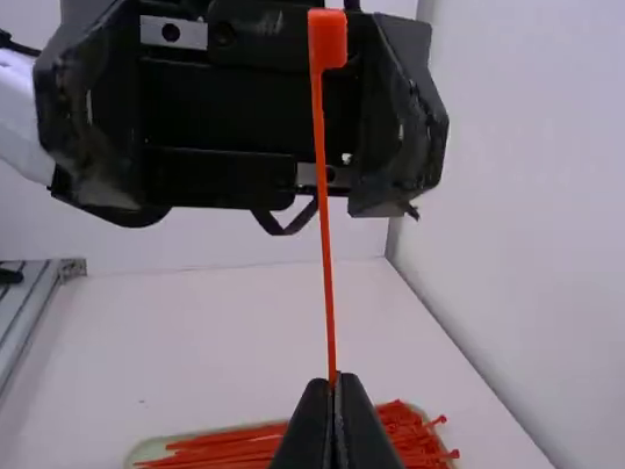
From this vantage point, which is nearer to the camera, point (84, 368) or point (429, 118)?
point (429, 118)

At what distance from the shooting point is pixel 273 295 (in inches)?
33.92

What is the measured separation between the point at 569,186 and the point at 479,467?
1.191 ft

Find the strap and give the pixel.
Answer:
[327, 253]

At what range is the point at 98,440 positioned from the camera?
545mm

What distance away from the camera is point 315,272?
95.2cm

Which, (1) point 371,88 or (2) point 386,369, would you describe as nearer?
(1) point 371,88

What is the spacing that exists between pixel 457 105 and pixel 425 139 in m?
0.740

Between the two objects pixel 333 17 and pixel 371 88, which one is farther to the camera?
pixel 371 88

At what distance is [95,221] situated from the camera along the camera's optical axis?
844mm

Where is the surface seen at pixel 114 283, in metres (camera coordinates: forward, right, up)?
(0.858, -0.367, -0.092)

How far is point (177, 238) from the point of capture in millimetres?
893

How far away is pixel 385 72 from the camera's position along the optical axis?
129mm

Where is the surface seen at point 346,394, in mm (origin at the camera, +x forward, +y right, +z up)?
(81, 6, -29)

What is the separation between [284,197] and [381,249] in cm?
88.0

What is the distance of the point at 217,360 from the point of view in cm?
68.6

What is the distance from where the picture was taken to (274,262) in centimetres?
96.7

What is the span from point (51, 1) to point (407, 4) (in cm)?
58.1
